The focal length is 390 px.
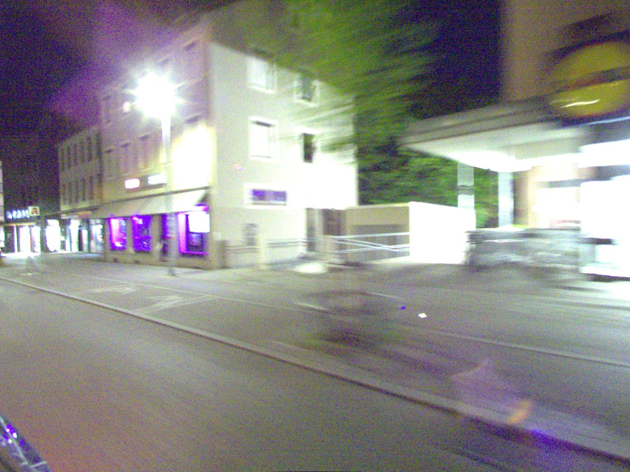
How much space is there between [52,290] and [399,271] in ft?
33.8

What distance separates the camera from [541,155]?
976 cm

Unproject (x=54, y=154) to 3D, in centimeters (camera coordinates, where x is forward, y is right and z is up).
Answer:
(3647, -2402, 729)

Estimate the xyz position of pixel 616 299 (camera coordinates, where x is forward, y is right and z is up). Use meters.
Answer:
(6.70, 5.17, -1.06)

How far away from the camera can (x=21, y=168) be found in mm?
38963

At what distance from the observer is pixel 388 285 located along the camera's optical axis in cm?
936

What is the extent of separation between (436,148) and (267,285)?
224 inches

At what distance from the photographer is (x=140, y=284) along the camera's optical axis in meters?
12.1

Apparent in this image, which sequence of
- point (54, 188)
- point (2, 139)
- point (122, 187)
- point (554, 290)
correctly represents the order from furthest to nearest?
point (2, 139) → point (54, 188) → point (122, 187) → point (554, 290)

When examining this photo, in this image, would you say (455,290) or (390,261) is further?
(390,261)

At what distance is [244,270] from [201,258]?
2.06m

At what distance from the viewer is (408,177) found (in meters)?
22.0

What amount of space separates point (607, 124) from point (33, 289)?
15878 mm

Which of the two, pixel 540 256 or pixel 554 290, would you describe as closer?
pixel 554 290

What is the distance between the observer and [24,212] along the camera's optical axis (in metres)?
38.3

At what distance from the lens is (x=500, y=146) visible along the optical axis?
33.7ft

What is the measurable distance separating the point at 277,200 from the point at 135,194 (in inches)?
277

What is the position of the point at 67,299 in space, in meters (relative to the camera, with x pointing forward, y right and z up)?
(10.11, -6.31, -1.59)

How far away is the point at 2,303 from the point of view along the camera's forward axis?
978 cm

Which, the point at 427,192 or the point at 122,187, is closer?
the point at 122,187

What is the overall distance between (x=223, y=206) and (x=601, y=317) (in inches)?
477

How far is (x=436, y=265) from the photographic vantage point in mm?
12199

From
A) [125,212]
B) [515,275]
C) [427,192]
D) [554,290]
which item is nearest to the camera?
[554,290]
